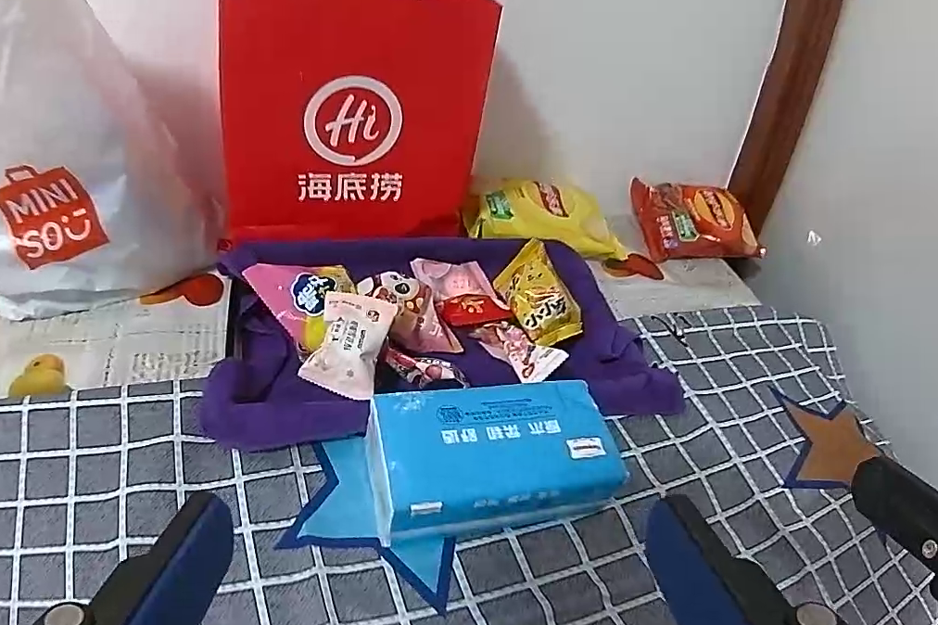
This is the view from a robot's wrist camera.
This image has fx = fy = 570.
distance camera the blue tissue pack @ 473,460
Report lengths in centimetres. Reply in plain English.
From where the picture was taken, the blue tissue pack @ 473,460 is about 33.6 cm away.

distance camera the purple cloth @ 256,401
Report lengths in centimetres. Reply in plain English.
From where the picture was taken, the purple cloth @ 256,401 is about 39.7 cm away.

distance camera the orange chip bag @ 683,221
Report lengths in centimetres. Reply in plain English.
From where the picture was taken, the orange chip bag @ 683,221 is about 66.2 cm away.

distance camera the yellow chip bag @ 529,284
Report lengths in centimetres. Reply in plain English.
From where the picture was taken, the yellow chip bag @ 529,284 is about 45.5 cm away.

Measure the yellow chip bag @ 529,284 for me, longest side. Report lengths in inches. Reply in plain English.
Measured end to end, the yellow chip bag @ 529,284 is approximately 3.2 in.

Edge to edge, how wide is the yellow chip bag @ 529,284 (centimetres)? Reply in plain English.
The true width of the yellow chip bag @ 529,284 is 4.8 cm.

